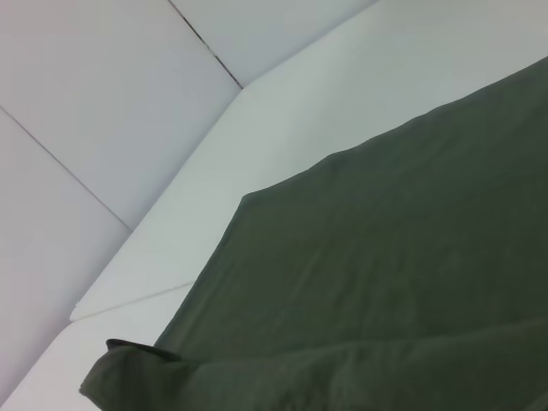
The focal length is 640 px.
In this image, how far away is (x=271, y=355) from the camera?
0.465 m

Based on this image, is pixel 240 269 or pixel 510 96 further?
pixel 240 269

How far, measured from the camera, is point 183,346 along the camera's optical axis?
0.574 meters

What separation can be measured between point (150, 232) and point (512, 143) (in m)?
0.624

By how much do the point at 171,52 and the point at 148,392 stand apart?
0.799m

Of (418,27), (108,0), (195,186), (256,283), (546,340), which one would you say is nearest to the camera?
(546,340)

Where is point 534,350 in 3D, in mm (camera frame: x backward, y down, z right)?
(-298, 68, 122)

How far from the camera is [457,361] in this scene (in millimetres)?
328

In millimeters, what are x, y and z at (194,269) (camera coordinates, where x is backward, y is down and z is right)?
(-712, 71, -88)

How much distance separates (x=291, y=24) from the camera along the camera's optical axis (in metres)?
1.146

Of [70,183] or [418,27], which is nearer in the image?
[418,27]

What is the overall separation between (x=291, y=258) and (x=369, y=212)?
0.083 metres

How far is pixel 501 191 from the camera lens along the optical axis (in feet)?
1.368

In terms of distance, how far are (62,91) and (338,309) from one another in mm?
728

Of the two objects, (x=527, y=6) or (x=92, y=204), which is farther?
(x=92, y=204)

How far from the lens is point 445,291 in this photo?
38.0 cm

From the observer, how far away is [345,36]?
1.031m

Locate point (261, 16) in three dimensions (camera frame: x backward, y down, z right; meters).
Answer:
(-1.157, -0.335, -0.021)

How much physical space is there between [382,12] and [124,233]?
529 millimetres

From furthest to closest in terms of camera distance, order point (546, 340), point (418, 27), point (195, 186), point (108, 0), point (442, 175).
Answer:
point (108, 0) > point (195, 186) > point (418, 27) > point (442, 175) > point (546, 340)

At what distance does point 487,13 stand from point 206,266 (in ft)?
1.312

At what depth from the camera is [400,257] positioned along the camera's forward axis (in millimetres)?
442

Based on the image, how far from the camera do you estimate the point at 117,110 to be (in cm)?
108.2
